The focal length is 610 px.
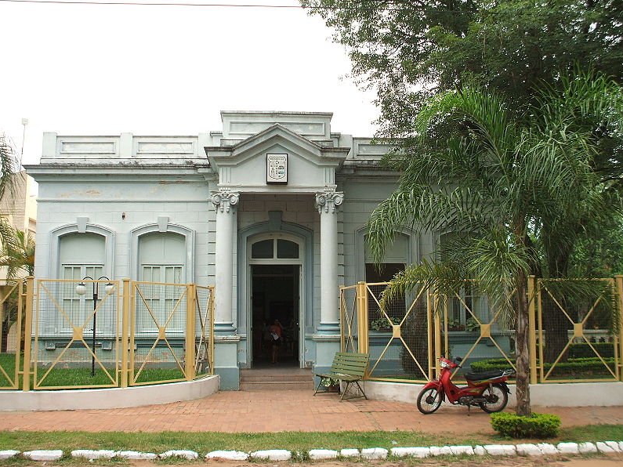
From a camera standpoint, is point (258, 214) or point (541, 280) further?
point (258, 214)

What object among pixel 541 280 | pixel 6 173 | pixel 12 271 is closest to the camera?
pixel 541 280

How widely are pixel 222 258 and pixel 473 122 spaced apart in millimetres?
7188

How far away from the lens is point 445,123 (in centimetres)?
1094

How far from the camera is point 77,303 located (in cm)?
1590

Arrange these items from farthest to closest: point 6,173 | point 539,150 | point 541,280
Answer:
point 6,173 > point 541,280 > point 539,150

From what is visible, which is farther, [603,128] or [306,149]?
[306,149]

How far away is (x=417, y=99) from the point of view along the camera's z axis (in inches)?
547

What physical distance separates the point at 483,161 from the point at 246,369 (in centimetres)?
847

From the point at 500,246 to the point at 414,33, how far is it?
287 inches

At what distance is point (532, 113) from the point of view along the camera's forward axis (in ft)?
32.6

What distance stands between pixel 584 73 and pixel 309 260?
8.21m

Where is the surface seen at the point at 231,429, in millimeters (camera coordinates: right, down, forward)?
(-1286, 3159, 9806)

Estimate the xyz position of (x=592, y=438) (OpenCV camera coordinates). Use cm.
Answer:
(414, 302, 899)

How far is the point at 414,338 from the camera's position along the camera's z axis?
1283cm

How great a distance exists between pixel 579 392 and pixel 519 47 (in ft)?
22.1

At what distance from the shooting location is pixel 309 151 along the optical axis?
14.8 meters

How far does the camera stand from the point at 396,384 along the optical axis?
12366 mm

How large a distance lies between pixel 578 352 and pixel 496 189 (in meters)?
7.91

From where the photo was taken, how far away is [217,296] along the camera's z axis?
14392 mm

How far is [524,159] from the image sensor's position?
28.8 ft

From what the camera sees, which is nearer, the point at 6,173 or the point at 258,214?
the point at 6,173

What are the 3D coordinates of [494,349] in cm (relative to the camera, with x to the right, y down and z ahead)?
(452, 285, 1502)
